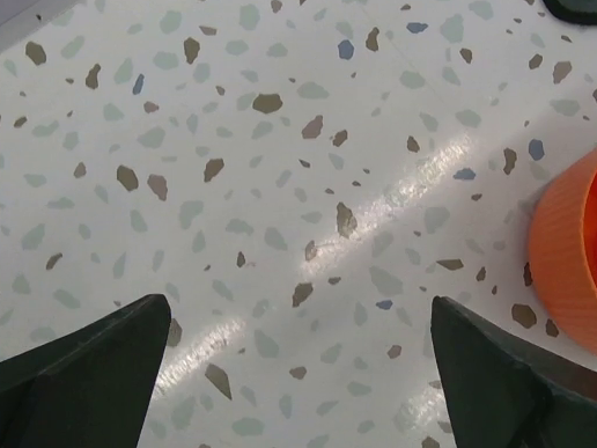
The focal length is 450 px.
Tell me the distance from the viewpoint to point (554, 154). Answer in millimeters. No need to be exact. Don't use digits. -> three hundred seventeen millimetres
Camera distance of point (79, 198) (millimeters)? No need to be exact. Don't use digits. -> three hundred twenty-two millimetres
Point (67, 420) and point (557, 438): which of them is farther from the lens? -> point (67, 420)
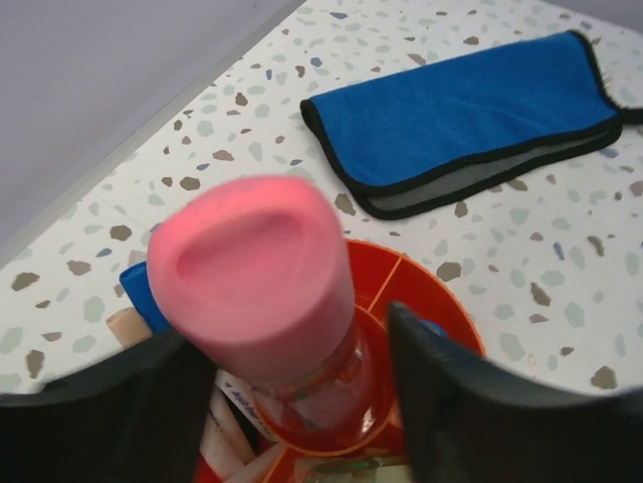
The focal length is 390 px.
Tell me the distance from the viewpoint to point (111, 171). Answer in millimeters. No need to be exact. Don't use digits. -> three hundred fifty-five millimetres
Camera distance of point (371, 174) (millimeters)? No need to be exact. Don't use digits. -> three hundred forty-two millimetres
Point (54, 72) and point (196, 44): which of them is farther from the lens? -> point (196, 44)
